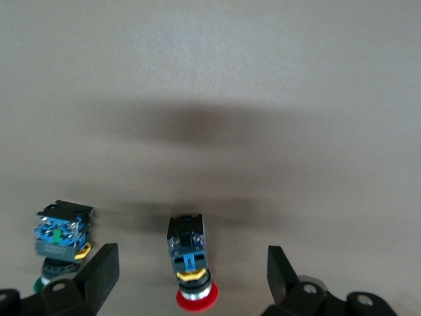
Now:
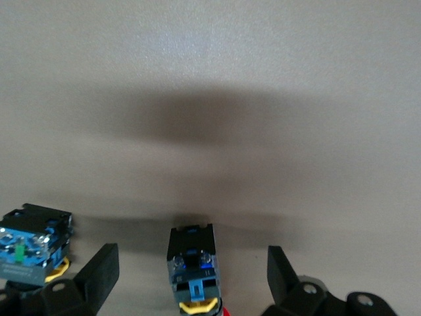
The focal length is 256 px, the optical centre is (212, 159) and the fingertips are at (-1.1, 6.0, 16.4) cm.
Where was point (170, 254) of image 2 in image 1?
[169, 234]
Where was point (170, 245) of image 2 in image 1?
[169, 228]
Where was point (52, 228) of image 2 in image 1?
[80, 217]
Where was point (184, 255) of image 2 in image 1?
[180, 235]
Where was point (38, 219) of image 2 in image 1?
[69, 211]
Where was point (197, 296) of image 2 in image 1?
[189, 267]
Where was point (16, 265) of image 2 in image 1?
[54, 245]
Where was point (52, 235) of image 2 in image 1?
[80, 223]
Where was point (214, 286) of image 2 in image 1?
[202, 259]
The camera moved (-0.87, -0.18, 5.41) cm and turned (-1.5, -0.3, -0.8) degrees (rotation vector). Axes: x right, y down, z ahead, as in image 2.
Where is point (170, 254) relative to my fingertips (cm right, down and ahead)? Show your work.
Same point in image 1: (169, 234)
Lens distortion: small
Without the rotation = (169, 234) rotated by (1.5, 0.3, 0.8) degrees = (170, 226)
Disparity in y = 226 − 254 = -28 px
Pixels from centre = 226 − 159 = 67 px
Depth = (focal length × move down − pixels from centre × move ahead) ÷ disparity = (256 × (-0.18) − 67 × 5.41) ÷ (-28) = (-46.08 − 362.47) ÷ (-28) = -408.55 ÷ (-28) = 14.6 cm
Right of the camera = (x − centre x) × depth ÷ focal length = (170 − 212) × 14.6 ÷ 256 = -2.4 cm
Down from the camera = (y − centre y) × depth ÷ focal length = (254 − 159) × 14.6 ÷ 256 = 5.4 cm
Offset = (right, down, depth) − fingertips = (-2.4, 5.4, 14.6) − (-1.1, 6.0, 16.4) = (-1.3, -0.6, -1.8) cm
Between the fingers? yes
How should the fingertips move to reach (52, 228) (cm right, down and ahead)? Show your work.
Same point in image 1: (80, 217)
Lens distortion: small
Without the rotation = (80, 217) rotated by (1.5, 0.3, 0.8) degrees = (82, 208)
Disparity in x = 82 − 52 = 30 px
Pixels from centre = 82 − 212 = -130 px
Depth = (focal length × move right − pixels from centre × move ahead) ÷ disparity = (256 × (-0.87) − (-130) × 5.41) ÷ 30 = (-222.72 − (-703.3)) ÷ 30 = 480.58 ÷ 30 = 16.0 cm
Right of the camera = (x − centre x) × depth ÷ focal length = (52 − 212) × 16.0 ÷ 256 = -10.0 cm
Down from the camera = (y − centre y) × depth ÷ focal length = (228 − 159) × 16.0 ÷ 256 = 4.3 cm
Offset = (right, down, depth) − fingertips = (-10.0, 4.3, 16.0) − (-1.1, 6.0, 16.4) = (-8.9, -1.7, -0.4) cm
Between the fingers? no
